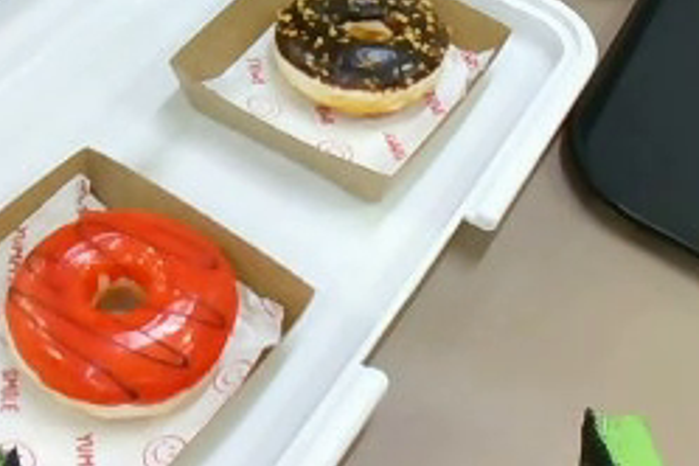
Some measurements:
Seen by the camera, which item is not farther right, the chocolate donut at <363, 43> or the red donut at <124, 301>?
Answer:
the red donut
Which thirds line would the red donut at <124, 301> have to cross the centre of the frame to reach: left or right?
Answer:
right
